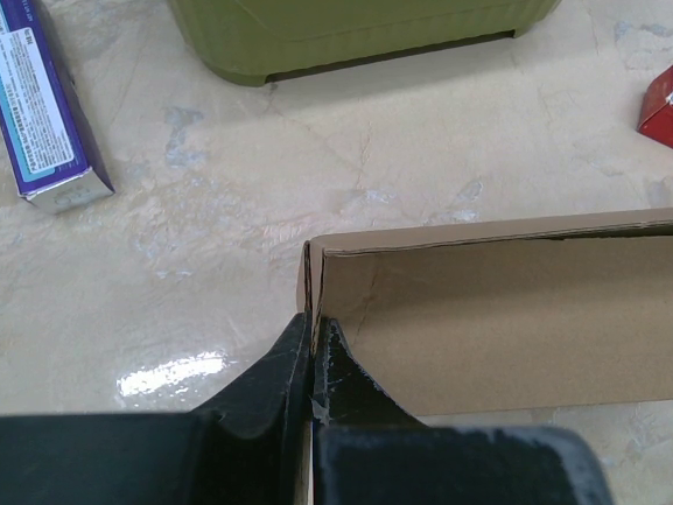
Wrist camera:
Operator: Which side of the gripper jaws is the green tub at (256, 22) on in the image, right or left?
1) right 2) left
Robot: 2
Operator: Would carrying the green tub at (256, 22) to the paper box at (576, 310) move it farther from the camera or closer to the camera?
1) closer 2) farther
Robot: 1
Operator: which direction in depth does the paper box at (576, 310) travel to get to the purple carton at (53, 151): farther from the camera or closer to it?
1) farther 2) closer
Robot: 1
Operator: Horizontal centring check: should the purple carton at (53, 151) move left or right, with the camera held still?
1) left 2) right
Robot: 2
